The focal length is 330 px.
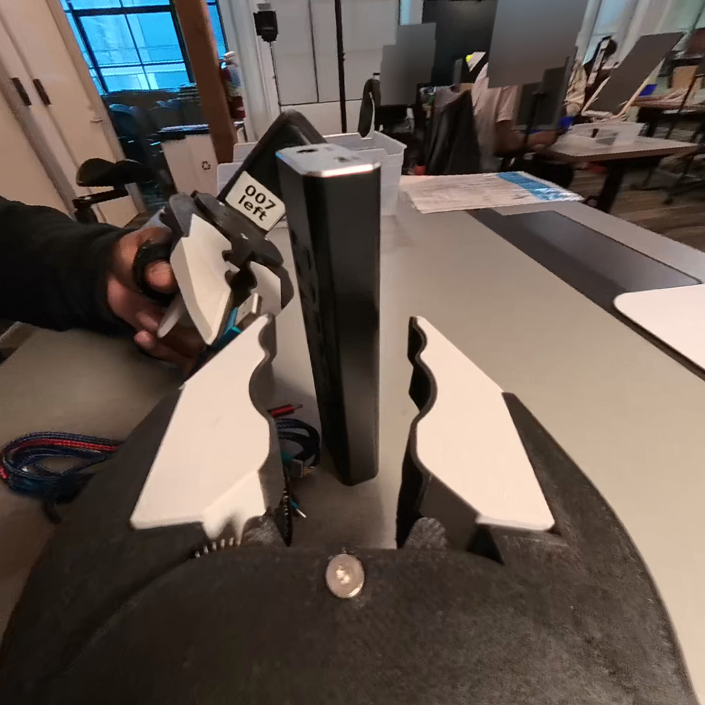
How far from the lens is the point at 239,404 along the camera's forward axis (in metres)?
0.09

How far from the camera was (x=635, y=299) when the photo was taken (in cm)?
32.4

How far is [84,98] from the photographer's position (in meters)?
2.94

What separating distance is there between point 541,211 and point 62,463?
67.0cm

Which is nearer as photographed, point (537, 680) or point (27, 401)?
point (537, 680)

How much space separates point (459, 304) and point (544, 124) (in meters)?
1.96

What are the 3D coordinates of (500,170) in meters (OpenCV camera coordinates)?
(0.931, -1.148, 2.097)

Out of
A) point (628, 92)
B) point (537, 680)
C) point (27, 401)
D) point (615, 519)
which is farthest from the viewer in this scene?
point (628, 92)

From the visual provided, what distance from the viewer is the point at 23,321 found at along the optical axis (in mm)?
335

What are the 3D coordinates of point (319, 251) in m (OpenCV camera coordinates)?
(-0.011, -0.033, 0.105)

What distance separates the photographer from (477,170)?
2011 mm

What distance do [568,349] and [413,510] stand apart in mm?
199

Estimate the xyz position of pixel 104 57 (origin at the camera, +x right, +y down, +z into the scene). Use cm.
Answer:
(-329.2, -391.9, 425.8)

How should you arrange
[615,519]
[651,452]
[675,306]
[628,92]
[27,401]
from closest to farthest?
[615,519]
[651,452]
[27,401]
[675,306]
[628,92]

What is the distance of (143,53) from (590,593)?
659.6cm

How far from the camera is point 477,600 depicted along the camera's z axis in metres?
0.05

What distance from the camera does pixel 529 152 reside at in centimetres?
202.5

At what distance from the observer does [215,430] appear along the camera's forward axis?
7.9cm

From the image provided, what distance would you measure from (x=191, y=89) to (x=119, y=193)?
5460 millimetres

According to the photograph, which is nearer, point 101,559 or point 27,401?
point 101,559

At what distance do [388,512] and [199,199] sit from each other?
22.3 centimetres

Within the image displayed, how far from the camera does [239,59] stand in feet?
15.61

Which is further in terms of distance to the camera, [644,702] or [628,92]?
[628,92]
